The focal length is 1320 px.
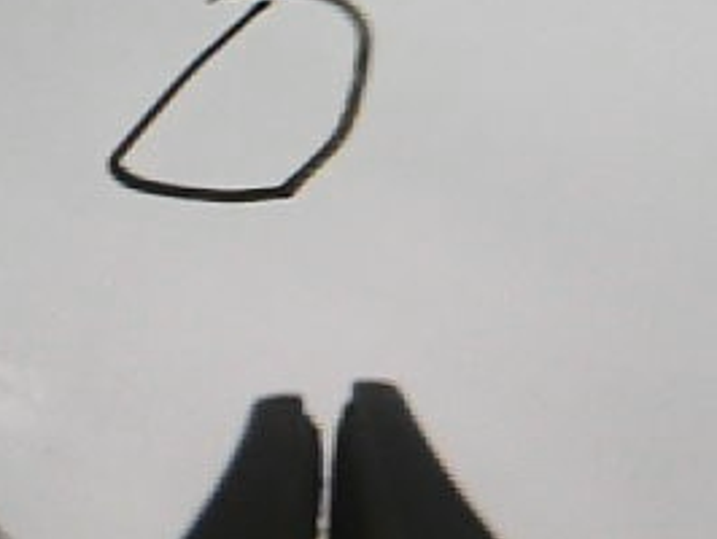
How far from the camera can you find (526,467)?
0.277m

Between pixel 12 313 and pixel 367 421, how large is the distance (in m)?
0.227

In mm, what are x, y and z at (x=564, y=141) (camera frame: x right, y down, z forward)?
(46, -29, 294)

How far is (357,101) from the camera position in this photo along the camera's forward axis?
1.019 feet

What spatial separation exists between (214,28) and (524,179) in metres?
0.091

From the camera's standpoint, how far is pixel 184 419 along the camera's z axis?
300mm

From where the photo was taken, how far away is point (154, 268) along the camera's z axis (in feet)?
1.026

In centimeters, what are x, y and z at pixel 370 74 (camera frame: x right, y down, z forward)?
(0.3, -4.7, 31.2)

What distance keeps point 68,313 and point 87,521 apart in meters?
0.049

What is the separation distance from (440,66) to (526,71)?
21mm

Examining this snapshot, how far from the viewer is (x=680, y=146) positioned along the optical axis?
287mm

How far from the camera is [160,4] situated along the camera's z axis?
0.336 metres

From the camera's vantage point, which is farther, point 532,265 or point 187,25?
point 187,25

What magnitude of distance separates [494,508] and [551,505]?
12 millimetres

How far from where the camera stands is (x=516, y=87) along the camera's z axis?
30.1 cm

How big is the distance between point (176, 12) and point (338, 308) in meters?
0.093

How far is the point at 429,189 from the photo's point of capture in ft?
0.983

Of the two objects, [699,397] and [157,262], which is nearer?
[699,397]

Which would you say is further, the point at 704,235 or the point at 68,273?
the point at 68,273

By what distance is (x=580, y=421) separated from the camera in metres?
0.276

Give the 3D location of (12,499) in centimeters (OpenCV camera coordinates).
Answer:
(-7.7, 5.1, 30.0)
